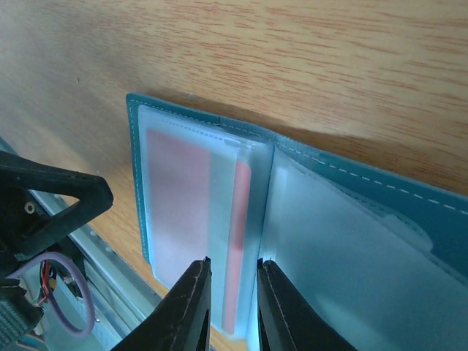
Distance from the claw tips to the card holder located at x=384, y=276 is estimated at 4.5cm.
